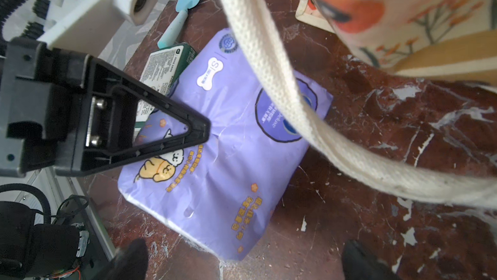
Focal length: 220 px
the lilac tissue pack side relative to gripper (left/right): Left.
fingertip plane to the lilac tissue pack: 52 mm.
